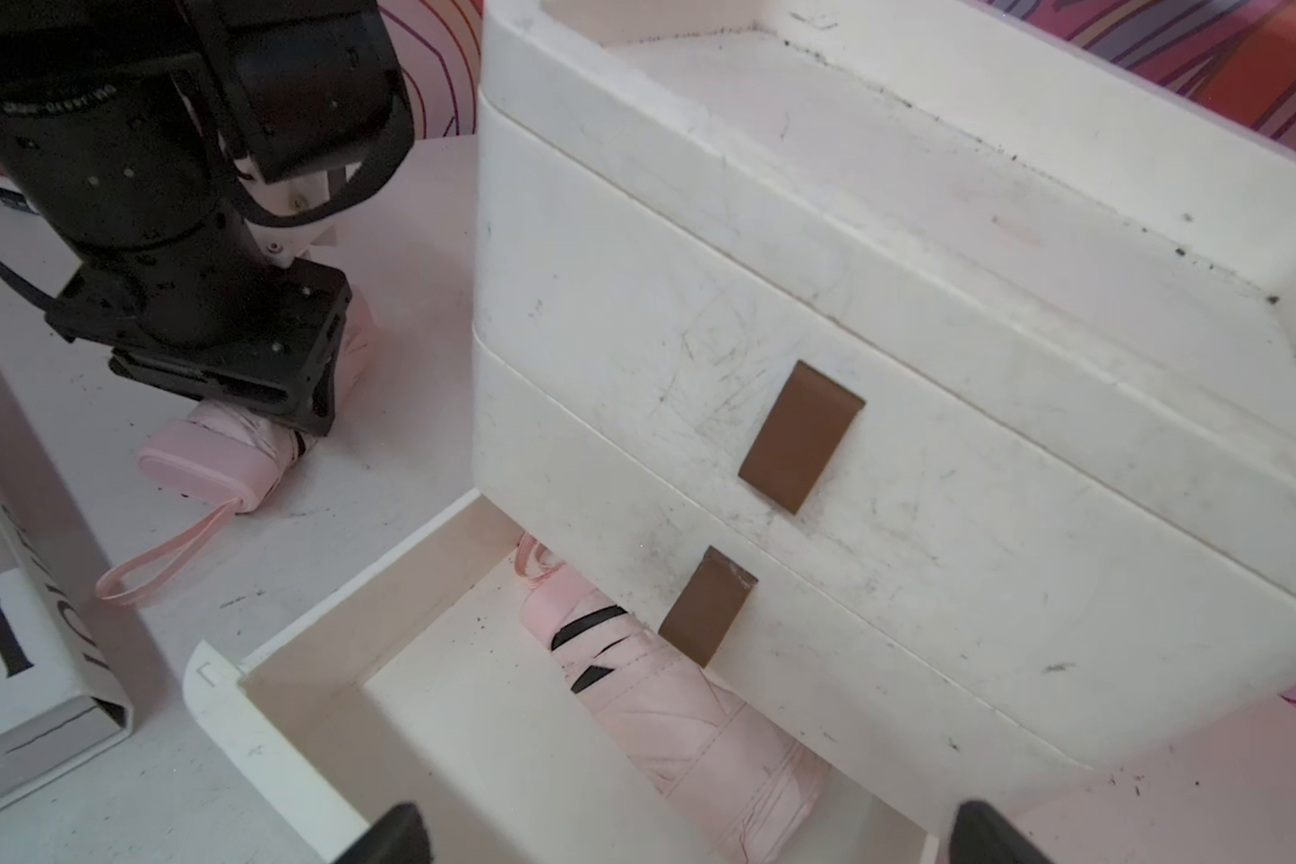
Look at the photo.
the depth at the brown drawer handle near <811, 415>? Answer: About 160 mm.
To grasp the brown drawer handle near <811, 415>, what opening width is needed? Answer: I'd estimate 20 mm.
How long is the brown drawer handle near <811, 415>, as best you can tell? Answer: I'd put the brown drawer handle near <811, 415> at 36 mm.
